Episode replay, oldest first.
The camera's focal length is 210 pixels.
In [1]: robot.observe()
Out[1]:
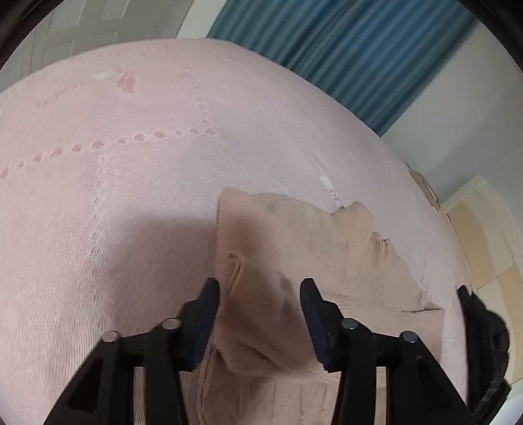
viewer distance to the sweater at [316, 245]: 21.1 cm.
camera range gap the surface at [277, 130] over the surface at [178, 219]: 20.2 cm.
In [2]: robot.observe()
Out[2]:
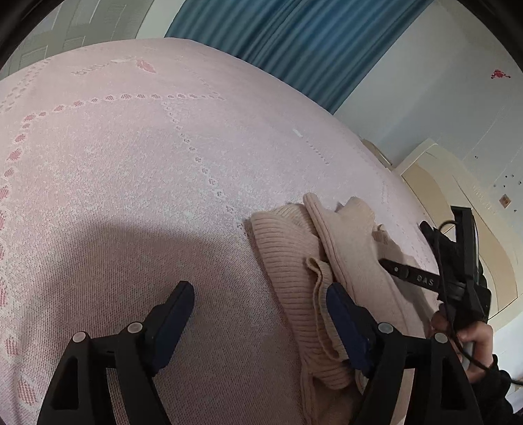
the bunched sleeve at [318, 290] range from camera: 12.8 cm.
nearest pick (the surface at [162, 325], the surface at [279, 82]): The surface at [162, 325].
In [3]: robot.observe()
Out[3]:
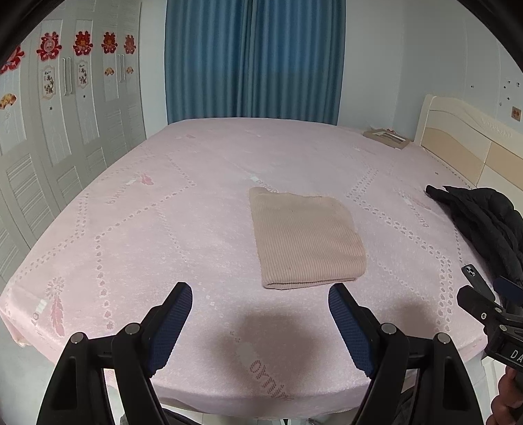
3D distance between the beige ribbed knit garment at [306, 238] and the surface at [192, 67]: 227.7 cm.
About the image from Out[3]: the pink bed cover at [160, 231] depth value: 46.5 cm.
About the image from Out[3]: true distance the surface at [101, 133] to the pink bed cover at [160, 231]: 175.6 cm.
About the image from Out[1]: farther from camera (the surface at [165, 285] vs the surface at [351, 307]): The surface at [351, 307].
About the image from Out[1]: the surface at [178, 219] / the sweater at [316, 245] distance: 13.4 cm.
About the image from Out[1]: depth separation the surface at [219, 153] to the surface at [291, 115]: 22.7 cm.
